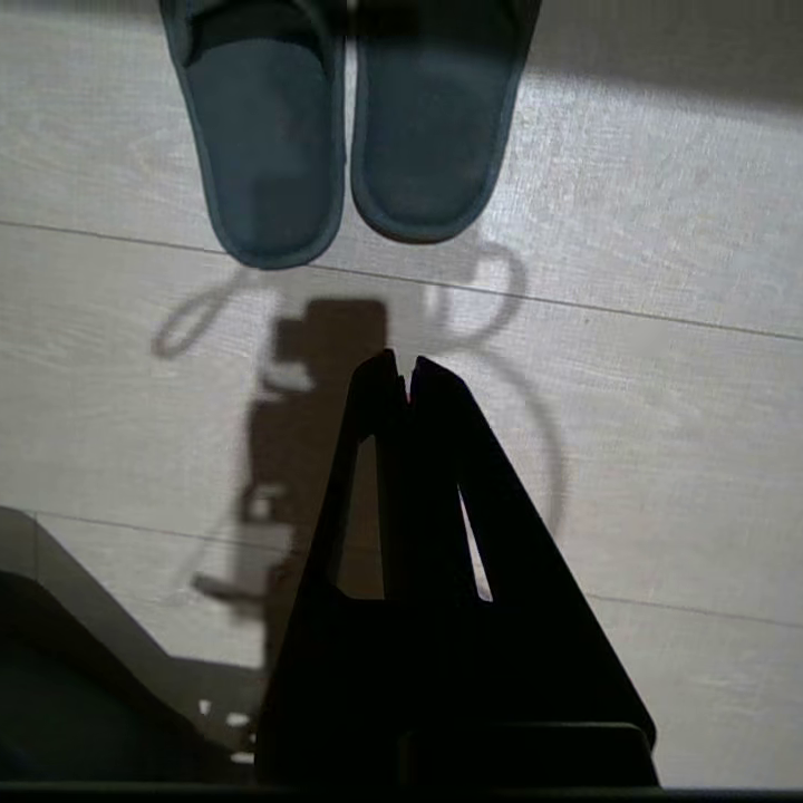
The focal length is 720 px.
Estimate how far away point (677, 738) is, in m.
0.528
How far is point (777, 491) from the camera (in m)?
0.461
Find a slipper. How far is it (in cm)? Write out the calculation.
Location: (254, 48)
Opposite edges: (194, 134), (342, 133)
Apparent size = sqrt((342 - 194)**2 + (134 - 133)**2) = 148 px
Real size ~ 8.4 cm
Distance = focal length * real size / apparent size = 720 * 8.4 / 148 = 40.9 cm
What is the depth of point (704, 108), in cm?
39.2
